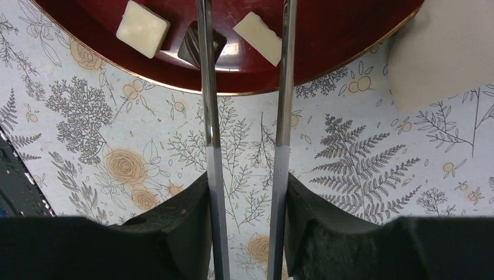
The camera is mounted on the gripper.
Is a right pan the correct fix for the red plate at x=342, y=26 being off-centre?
yes

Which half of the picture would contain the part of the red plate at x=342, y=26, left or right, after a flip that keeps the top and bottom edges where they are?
left

